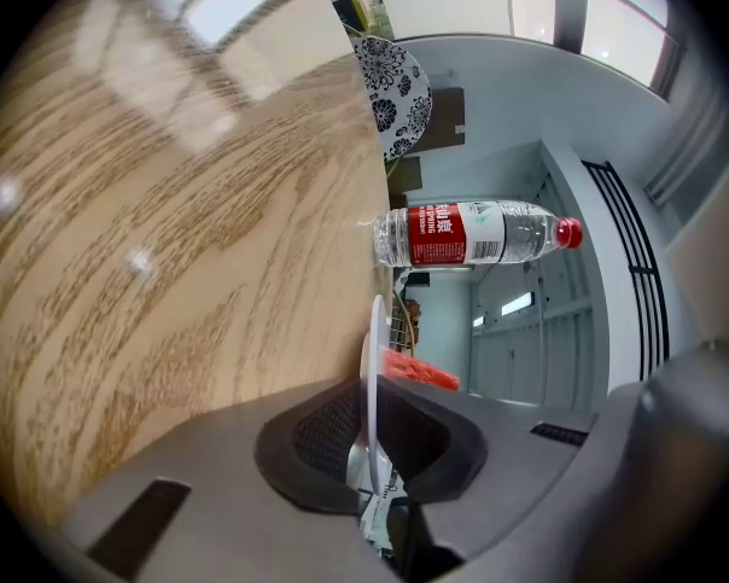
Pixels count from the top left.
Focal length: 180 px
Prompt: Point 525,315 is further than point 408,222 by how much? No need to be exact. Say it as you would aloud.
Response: two hundred eighteen centimetres

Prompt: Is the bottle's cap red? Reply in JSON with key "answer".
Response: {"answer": "yes"}

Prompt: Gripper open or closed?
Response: The gripper is closed on a thin white object.

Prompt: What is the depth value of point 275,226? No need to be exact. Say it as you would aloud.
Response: six centimetres

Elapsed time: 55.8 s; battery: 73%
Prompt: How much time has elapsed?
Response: The elapsed time is 55.8 s.

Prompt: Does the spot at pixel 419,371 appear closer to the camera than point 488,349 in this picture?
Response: yep

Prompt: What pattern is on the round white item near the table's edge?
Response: It has a black floral pattern on white.

